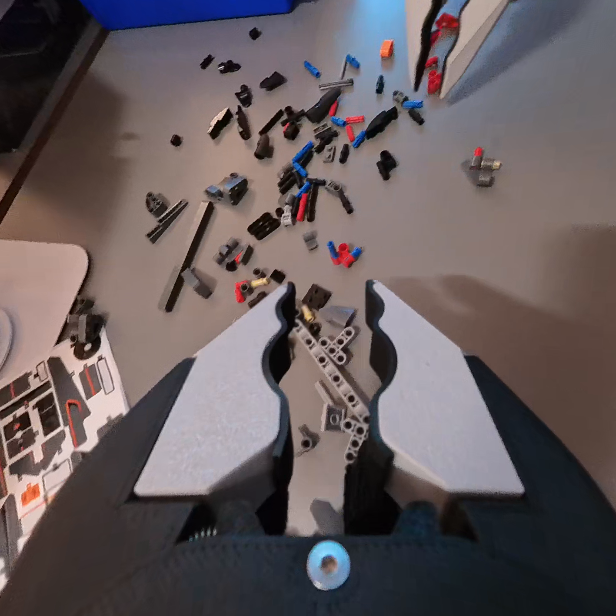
Tell me the distance from the viewpoint to the surface at (211,168). (in inches)
13.3 in
Depth-wise, how much farther is the surface at (83,30) than the surface at (384,522) (inches)?
12.3 in
What is the depth value of the surface at (611,264) (inches)?
7.9 in
camera to the surface at (286,456) distance pls
(in inches)
2.9 in
How far does the surface at (102,313) sit from the surface at (211,168) (inches)?
6.3 in
Please tell me the depth of the surface at (262,233) as seen from the camera. (in inches)
11.2 in
Judging from the image, how far is the surface at (611,264) from the surface at (384,522) (inches)?
8.1 in
depth from camera for the surface at (102,313)
(in inches)
12.3 in
